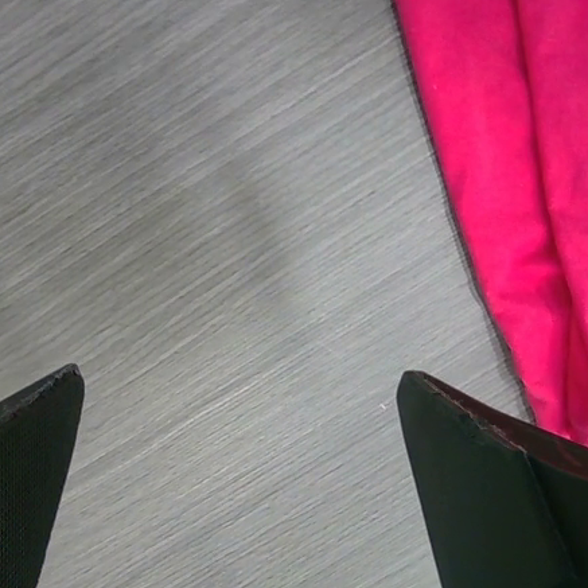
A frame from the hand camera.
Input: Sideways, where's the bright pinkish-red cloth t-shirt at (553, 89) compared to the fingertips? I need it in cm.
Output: About 13.8 centimeters to the right, I think.
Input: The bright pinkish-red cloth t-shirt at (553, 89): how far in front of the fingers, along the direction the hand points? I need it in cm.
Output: About 14.5 centimeters, forward only.
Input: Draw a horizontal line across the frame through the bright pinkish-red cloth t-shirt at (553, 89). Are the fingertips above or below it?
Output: The fingertips appear below the bright pinkish-red cloth t-shirt at (553, 89) in the frame.
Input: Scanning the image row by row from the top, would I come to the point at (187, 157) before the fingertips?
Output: Yes.
